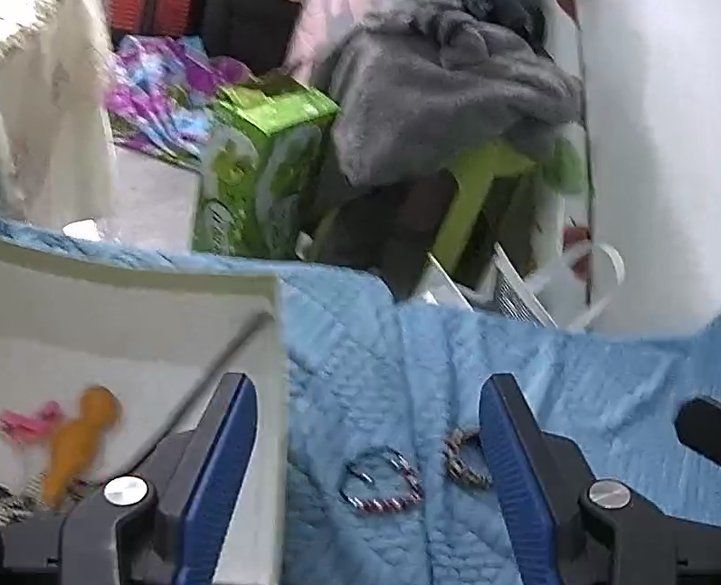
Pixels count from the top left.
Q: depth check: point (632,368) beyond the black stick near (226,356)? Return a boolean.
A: True
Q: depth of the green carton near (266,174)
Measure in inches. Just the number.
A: 32.1
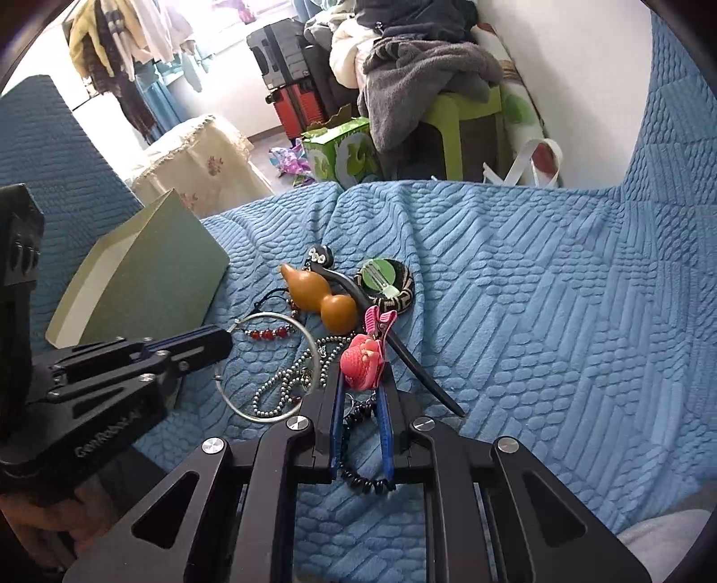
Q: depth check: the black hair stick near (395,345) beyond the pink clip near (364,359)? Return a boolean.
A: True
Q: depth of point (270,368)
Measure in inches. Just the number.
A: 7.6
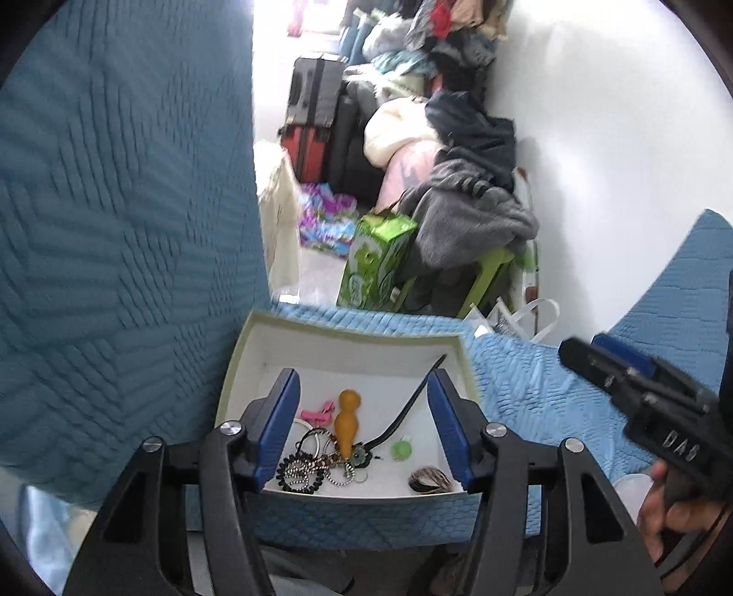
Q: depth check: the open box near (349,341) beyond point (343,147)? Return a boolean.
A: False
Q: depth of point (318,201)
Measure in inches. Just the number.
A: 52.5
